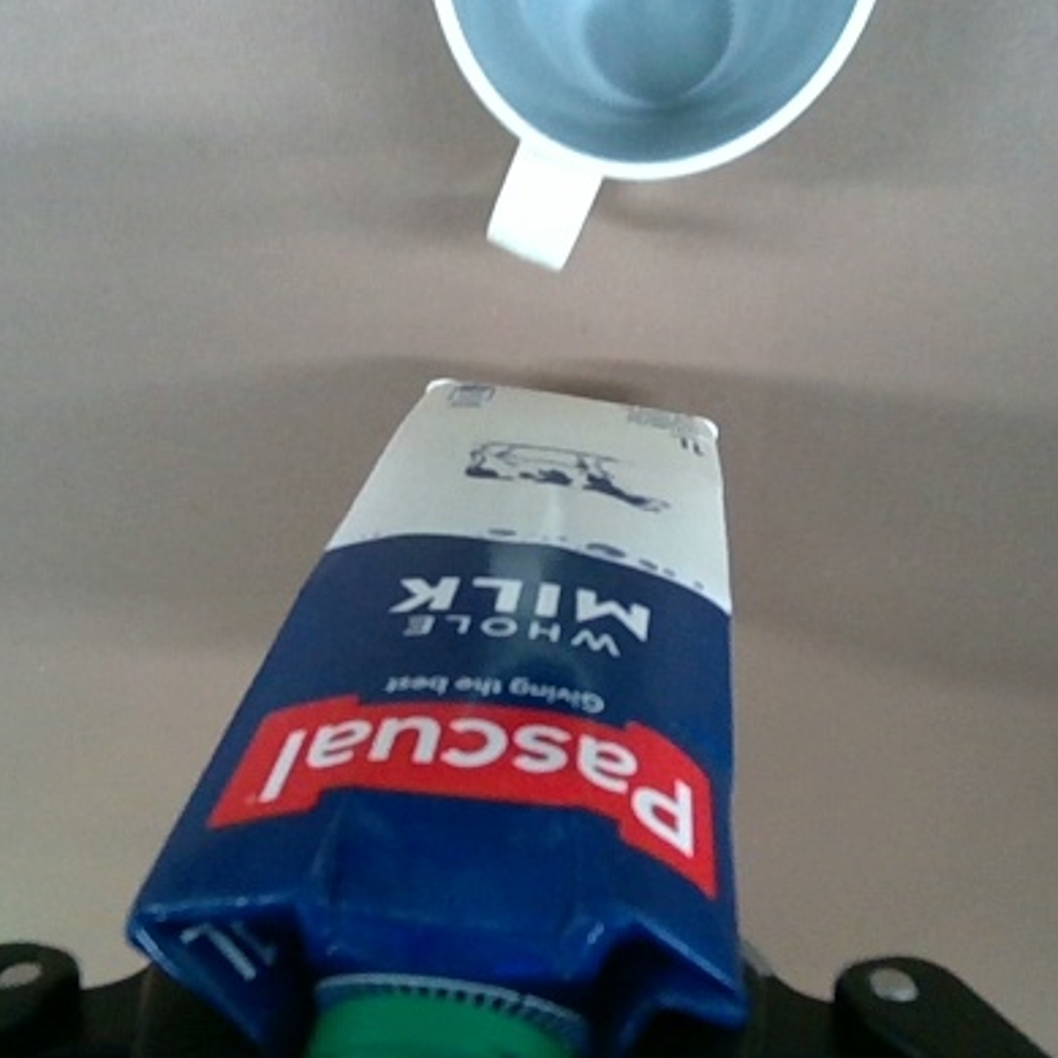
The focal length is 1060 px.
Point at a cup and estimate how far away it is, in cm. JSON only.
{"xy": [643, 14], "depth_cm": 27.0}
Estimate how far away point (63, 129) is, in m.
0.301
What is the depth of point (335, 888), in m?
0.094
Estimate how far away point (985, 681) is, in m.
0.346
